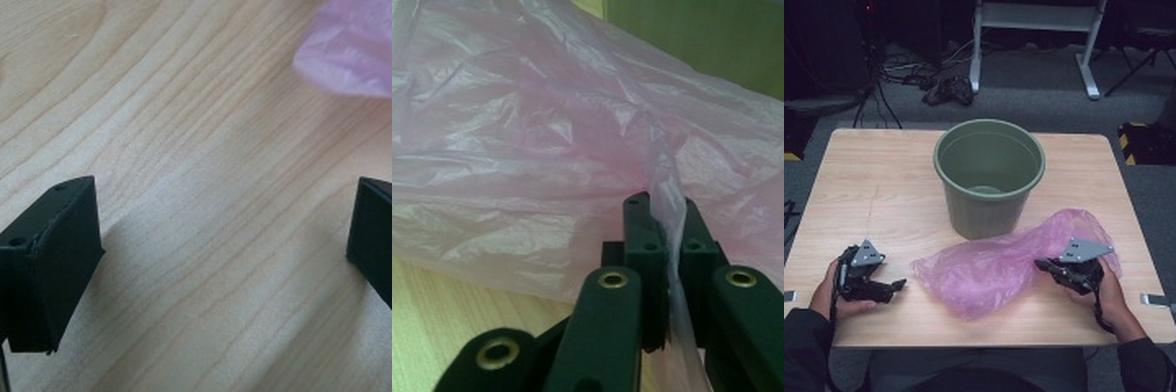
From where the camera is, is the spot at pixel x=417, y=325 the more distant one compared to the spot at pixel x=693, y=345?
=> Yes
How much extra depth does the spot at pixel x=750, y=82 have over the spot at pixel x=590, y=297? Reply in plain English.
=> From the viewpoint, the spot at pixel x=750, y=82 is farther than the spot at pixel x=590, y=297 by approximately 4.0in.
Calculate the distance from the spot at pixel x=474, y=239 to the spot at pixel x=417, y=325. Reply in plain English.
=> The direct distance between the spot at pixel x=474, y=239 and the spot at pixel x=417, y=325 works out to 1.4in.
